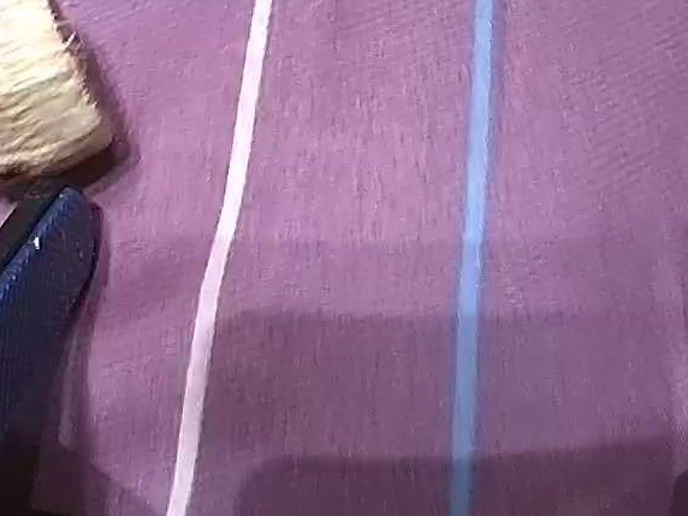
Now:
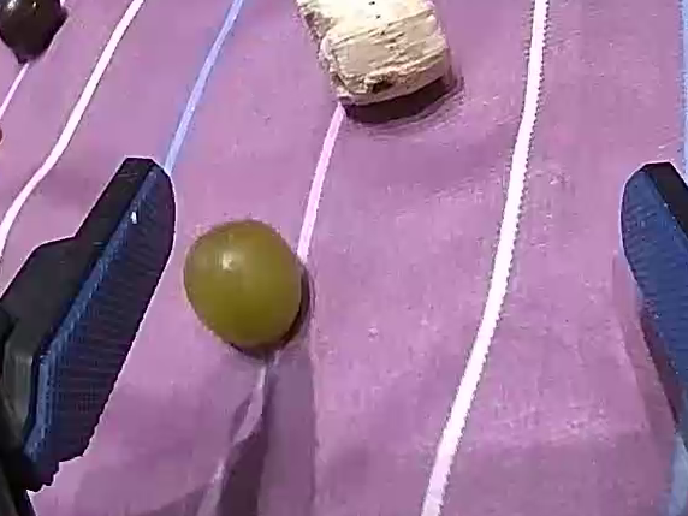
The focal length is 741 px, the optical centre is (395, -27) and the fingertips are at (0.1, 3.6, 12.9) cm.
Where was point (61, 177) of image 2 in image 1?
out of view
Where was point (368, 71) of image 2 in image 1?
out of view
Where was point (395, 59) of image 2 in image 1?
[22, 143]
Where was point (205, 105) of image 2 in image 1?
out of view
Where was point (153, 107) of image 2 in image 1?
out of view
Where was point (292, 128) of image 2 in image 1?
out of view
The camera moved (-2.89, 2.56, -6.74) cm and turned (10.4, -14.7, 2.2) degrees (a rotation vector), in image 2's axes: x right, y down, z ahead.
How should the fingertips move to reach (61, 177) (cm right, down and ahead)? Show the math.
In image 1: out of view, so can't triangulate
Estimated depth ~ 19.3 cm
Right of the camera ~ -9.6 cm
Down from the camera ~ 5.9 cm
Offset = (right, down, depth) - fingertips = (-9.6, 5.9, 19.3) - (0.1, 3.6, 12.9) = (-9.7, 2.3, 6.4) cm
Between the fingers? no
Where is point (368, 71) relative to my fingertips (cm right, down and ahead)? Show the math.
In image 1: out of view, so can't triangulate
Estimated depth ~ 17.4 cm
Right of the camera = (x - centre x) * depth / focal length = (368 - 395) * 17.4 / 741 = -0.6 cm
Down from the camera = (y - centre y) * depth / focal length = (71 - (-27)) * 17.4 / 741 = 2.3 cm
Offset = (right, down, depth) - fingertips = (-0.6, 2.3, 17.4) - (0.1, 3.6, 12.9) = (-0.7, -1.3, 4.5) cm
Between the fingers? no
